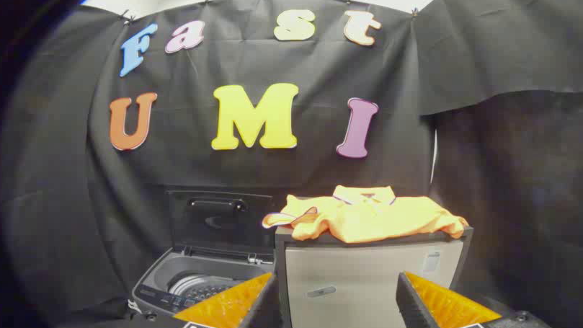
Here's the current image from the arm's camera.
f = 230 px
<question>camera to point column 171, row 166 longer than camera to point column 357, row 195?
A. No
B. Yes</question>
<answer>B.</answer>
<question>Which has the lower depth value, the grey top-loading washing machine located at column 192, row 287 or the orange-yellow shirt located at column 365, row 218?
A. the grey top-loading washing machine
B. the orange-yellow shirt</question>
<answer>B.</answer>
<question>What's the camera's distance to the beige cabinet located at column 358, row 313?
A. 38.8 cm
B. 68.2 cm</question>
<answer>A.</answer>
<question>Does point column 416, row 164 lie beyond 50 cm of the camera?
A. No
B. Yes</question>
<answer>B.</answer>
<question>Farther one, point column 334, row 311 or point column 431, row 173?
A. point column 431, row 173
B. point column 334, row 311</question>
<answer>A.</answer>
